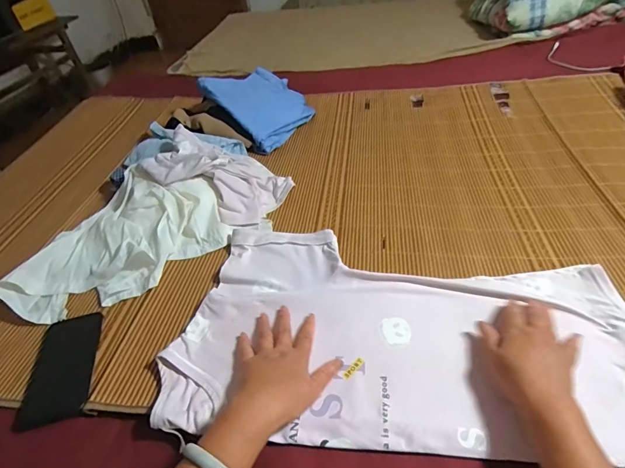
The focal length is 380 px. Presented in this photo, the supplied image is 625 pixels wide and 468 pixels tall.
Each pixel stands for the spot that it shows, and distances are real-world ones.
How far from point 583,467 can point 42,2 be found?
2.57 metres

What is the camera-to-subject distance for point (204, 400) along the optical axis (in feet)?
1.52

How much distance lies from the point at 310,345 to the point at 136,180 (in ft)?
1.64

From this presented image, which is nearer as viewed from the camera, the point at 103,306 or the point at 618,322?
the point at 618,322

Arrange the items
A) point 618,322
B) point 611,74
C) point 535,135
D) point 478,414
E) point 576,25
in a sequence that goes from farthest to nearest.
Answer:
point 576,25, point 611,74, point 535,135, point 618,322, point 478,414

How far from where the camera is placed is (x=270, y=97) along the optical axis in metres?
1.02

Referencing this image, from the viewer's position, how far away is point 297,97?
3.448 feet

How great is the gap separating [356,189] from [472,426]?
497mm

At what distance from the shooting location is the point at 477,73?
47.74 inches

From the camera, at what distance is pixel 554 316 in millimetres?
509

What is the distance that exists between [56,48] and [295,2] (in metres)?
1.41

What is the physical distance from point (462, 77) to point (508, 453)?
1140 millimetres

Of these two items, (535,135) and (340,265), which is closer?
(340,265)

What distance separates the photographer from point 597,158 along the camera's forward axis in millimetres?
792

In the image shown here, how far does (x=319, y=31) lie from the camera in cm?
171.6

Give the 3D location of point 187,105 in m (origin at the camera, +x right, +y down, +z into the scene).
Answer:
(-0.392, -0.404, 1.182)

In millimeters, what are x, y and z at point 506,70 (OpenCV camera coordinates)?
(612, -516, 1190)

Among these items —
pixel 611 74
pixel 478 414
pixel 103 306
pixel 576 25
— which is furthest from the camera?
pixel 576 25

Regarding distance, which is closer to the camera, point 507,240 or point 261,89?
point 507,240

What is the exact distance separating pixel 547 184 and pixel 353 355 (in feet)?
1.83

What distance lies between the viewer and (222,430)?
0.37 meters

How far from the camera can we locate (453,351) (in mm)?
492

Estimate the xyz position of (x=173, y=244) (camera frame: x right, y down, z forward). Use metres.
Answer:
(-0.248, 0.018, 0.673)
